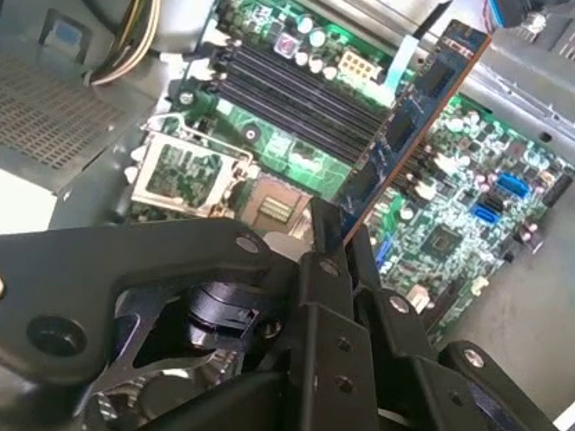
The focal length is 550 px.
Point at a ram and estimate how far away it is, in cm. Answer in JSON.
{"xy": [419, 114], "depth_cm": 13.9}
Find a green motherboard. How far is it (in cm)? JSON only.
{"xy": [481, 197], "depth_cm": 35.7}
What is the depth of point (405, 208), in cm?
36.0
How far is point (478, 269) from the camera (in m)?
0.383
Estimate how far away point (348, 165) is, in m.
0.344
